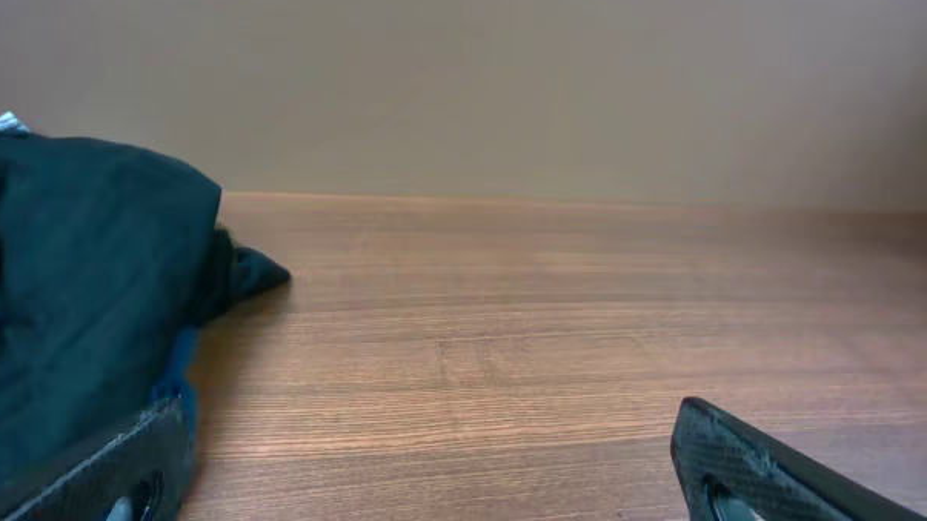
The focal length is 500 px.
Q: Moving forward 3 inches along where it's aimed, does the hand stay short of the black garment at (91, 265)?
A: yes
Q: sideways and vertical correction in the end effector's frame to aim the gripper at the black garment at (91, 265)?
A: 7.7 inches to the left, 2.4 inches down
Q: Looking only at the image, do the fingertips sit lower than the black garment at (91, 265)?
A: yes
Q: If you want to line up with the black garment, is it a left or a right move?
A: left
